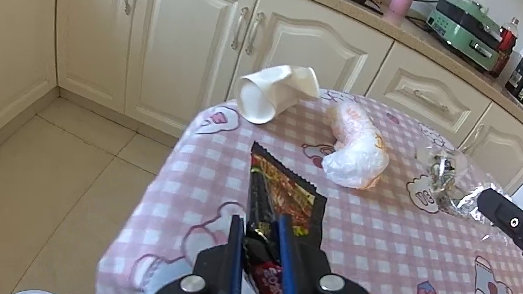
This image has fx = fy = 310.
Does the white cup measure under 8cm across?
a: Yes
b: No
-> a
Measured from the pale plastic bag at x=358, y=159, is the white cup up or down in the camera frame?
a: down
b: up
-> b
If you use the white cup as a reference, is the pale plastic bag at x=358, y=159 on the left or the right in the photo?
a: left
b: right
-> b
